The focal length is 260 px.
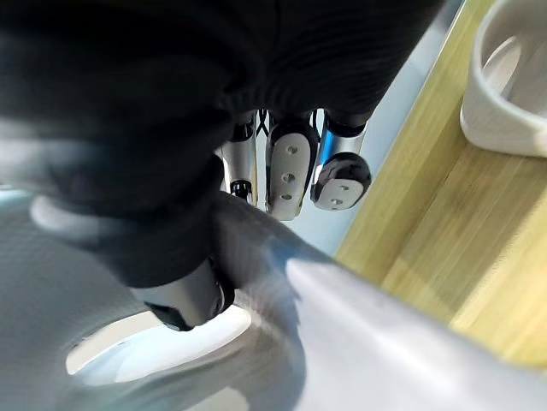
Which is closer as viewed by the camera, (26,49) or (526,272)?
(26,49)

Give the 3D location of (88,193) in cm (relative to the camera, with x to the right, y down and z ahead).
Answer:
(-3.3, -0.4, 4.7)

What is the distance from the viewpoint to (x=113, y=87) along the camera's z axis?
4.0 centimetres

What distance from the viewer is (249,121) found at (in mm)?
99

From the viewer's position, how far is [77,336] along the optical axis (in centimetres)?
8.1

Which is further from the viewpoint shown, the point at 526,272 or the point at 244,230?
the point at 526,272

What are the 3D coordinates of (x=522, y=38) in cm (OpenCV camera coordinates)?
(18.4, -12.7, 17.7)

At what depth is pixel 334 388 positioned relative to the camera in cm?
7.0

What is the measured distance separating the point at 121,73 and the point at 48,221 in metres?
0.03

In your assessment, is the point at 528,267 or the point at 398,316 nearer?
the point at 398,316

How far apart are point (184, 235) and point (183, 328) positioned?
0.122 feet

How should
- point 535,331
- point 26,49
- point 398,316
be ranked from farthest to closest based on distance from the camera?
1. point 535,331
2. point 398,316
3. point 26,49

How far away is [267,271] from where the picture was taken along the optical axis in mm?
73

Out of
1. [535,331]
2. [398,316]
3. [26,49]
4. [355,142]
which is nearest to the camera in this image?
[26,49]

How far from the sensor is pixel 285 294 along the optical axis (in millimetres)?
70

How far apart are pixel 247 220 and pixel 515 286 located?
0.20 metres

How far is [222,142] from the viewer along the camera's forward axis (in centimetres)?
6.1

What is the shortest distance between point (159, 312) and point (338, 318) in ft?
0.16

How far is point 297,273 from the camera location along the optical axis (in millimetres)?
67

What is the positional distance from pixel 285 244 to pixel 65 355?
3.45 inches

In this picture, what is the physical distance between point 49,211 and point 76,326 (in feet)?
0.17

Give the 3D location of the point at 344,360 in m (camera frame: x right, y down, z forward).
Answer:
(0.020, 0.037, 0.065)

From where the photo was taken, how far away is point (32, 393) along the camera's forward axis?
0.08 m
